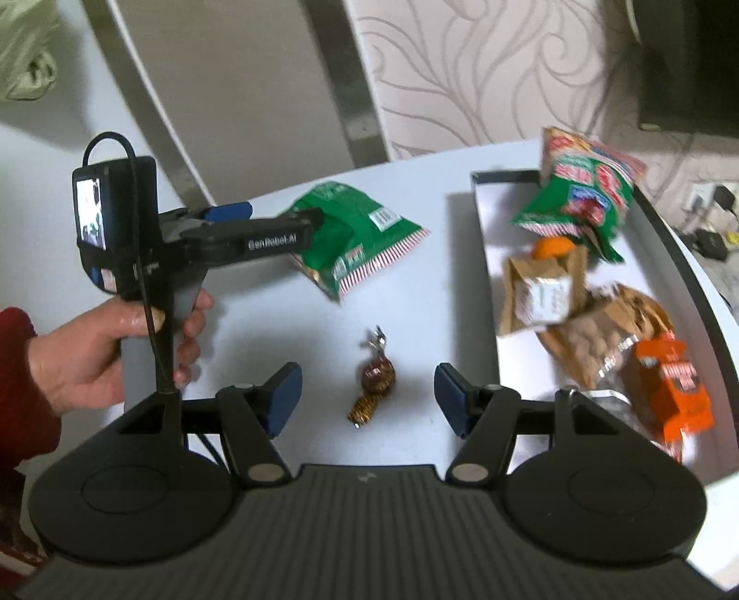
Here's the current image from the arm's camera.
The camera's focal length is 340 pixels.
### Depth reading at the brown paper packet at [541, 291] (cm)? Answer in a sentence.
The depth is 20.0cm.

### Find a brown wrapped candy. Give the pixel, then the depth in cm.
[377, 374], 22.6cm

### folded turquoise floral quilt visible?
no

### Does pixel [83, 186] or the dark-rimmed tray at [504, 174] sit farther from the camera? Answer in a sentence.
That's the dark-rimmed tray at [504, 174].

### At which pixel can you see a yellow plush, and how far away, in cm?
I don't see any yellow plush in this image.

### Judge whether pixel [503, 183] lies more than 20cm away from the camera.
yes

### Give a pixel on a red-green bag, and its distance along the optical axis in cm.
[582, 199], 21.7cm

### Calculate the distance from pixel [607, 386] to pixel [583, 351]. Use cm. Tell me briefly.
About 2.9cm, straight-line.

